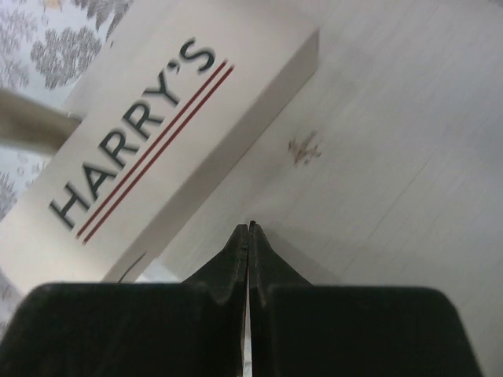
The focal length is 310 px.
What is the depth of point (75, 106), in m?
0.176
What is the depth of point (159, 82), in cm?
12.9
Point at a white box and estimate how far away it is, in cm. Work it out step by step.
Location: (104, 210)
Edges: (96, 99), (209, 193)
Span in the image = sqrt((209 - 96)**2 + (193 - 99)**2) = 147 px
True span ~ 6.5 cm
Distance from the camera = focal length * true span / span in the image = 310 * 6.5 / 147 = 13.7 cm
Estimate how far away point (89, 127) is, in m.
0.133
